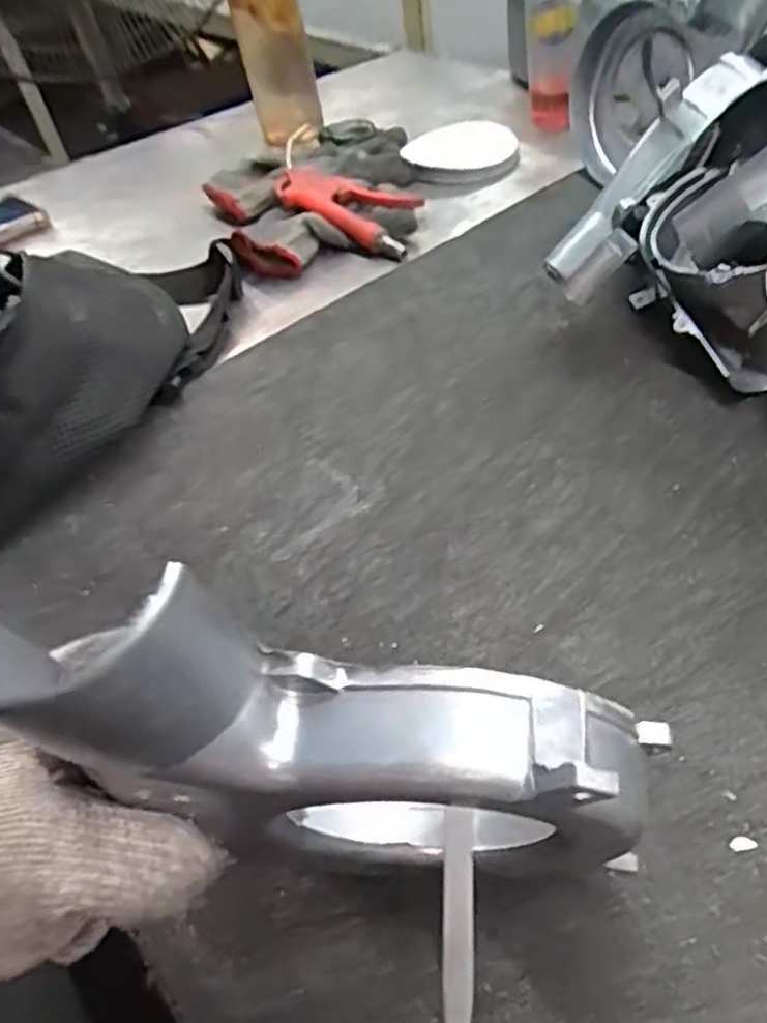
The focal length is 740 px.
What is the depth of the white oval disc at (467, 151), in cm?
75.6
